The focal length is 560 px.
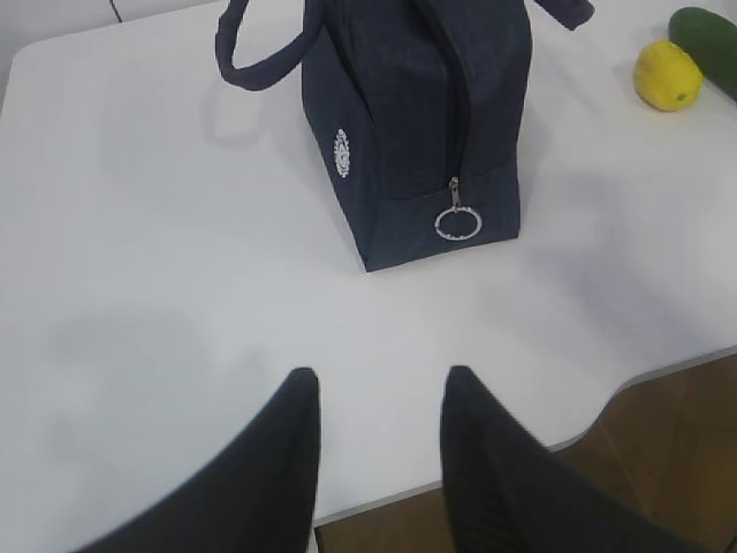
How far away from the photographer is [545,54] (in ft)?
1.705

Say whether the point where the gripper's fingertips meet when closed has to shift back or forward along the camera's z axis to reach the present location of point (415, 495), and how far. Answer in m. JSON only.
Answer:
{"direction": "forward", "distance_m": 0.222}

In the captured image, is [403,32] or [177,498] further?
[403,32]

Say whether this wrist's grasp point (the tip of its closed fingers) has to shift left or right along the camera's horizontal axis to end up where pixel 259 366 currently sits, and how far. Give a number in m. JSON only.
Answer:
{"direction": "left", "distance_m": 0.079}

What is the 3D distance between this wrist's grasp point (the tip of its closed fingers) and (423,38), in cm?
23.4

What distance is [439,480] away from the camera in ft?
1.120

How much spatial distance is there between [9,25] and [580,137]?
2.054 feet

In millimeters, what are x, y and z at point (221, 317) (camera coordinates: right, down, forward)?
(-110, 44, 422)

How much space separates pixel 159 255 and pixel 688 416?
0.395m

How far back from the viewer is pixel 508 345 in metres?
0.381

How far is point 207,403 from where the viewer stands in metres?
0.387

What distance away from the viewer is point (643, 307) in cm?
38.3

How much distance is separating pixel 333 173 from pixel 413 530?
0.259 meters

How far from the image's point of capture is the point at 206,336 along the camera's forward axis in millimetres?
414

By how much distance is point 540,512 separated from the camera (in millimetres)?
69

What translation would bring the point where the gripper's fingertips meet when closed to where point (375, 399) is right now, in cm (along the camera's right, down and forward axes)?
(0.2, 5.8, 25.3)

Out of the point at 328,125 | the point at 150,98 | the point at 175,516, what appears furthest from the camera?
the point at 150,98

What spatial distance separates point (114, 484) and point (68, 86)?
41.7cm

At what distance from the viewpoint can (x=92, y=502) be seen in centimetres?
36.2

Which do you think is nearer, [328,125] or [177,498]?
[177,498]

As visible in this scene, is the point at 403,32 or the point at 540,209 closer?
the point at 403,32

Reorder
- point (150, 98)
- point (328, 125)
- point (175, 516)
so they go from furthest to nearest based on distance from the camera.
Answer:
point (150, 98), point (328, 125), point (175, 516)

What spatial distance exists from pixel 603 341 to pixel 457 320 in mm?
95

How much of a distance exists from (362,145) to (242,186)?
179 mm

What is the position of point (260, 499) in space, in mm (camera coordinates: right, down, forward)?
(-14, 31, 72)

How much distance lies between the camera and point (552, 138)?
469 millimetres

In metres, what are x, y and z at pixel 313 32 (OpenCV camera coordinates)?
(-0.033, -0.134, 0.338)
